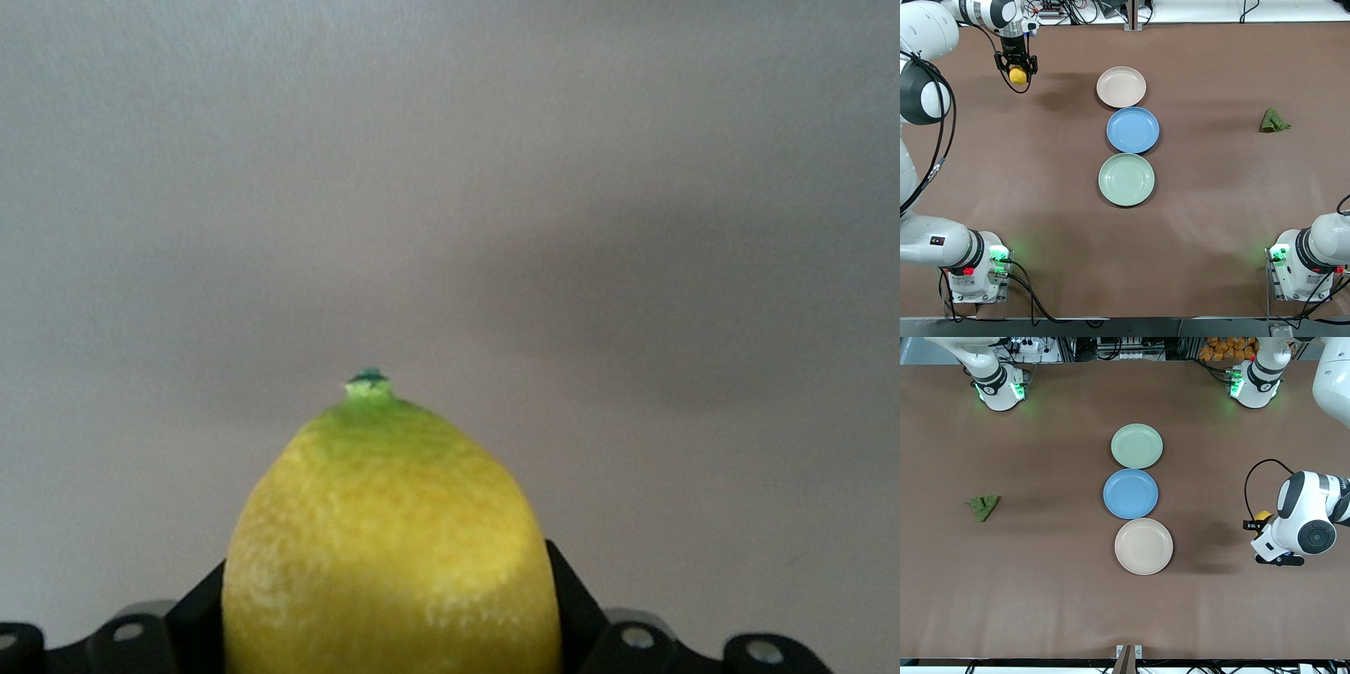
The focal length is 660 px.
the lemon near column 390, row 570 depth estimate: 0.101 m.
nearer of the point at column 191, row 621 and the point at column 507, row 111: The point at column 191, row 621.
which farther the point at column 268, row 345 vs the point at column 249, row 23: The point at column 268, row 345.
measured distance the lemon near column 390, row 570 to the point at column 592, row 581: 0.256 m.
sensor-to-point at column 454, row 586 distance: 0.103 m.
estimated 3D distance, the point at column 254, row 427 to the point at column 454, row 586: 0.219 m.
